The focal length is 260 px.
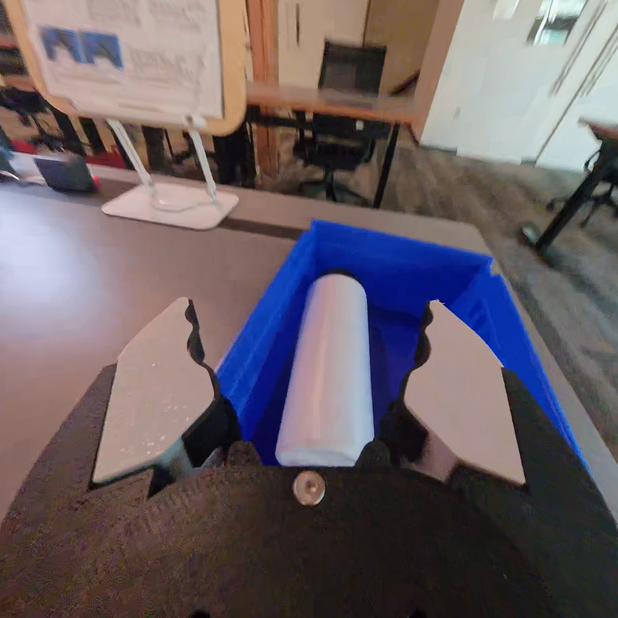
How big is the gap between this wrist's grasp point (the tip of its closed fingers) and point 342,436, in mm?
102

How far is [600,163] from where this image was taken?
1.579 m

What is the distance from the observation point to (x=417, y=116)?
4.337 ft

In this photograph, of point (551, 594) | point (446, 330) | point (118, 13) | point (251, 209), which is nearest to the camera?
point (551, 594)

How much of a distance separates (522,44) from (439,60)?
2.882 ft

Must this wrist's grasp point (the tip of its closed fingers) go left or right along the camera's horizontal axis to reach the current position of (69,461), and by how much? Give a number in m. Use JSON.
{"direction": "left", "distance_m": 0.051}

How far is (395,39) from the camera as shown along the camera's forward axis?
4.684 meters

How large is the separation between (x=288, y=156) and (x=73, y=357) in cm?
345.7

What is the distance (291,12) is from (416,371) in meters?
7.322

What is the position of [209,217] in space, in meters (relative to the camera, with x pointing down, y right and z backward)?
(-0.180, -0.195, -0.508)

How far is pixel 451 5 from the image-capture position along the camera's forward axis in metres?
3.259

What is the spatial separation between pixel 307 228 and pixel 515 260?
1985 millimetres

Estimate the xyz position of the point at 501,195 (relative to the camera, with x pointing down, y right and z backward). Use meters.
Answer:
(-1.201, 2.039, -2.744)

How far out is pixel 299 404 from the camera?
19.4 cm

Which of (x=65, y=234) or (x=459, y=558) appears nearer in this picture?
(x=459, y=558)

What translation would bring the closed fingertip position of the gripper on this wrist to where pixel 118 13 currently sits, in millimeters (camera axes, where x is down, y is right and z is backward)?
(-389, -254, -204)

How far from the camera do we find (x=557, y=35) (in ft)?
9.685

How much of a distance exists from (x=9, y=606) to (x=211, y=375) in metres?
0.050

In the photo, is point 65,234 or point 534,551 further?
point 65,234

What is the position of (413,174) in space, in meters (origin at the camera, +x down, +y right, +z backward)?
(-1.565, 1.219, -3.027)

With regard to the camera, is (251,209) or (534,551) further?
(251,209)

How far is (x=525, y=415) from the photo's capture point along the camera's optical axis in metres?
0.069

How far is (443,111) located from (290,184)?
108.90 inches

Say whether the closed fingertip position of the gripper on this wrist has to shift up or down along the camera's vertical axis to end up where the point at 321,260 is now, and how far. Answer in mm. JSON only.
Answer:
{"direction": "up", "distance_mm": 57}

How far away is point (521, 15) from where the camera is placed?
9.561 ft

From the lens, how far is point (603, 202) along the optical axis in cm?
233.6

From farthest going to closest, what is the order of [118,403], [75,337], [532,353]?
[75,337] > [532,353] > [118,403]
